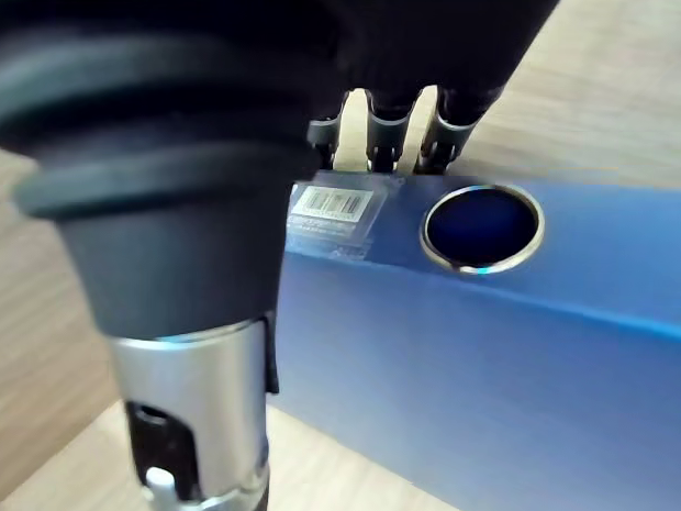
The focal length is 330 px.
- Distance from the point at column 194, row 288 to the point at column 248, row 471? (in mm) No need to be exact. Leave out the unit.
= 46
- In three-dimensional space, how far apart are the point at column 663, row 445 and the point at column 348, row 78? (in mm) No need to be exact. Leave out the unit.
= 134
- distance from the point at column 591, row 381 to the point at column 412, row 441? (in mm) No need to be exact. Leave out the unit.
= 97
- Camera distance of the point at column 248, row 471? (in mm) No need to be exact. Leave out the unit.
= 65
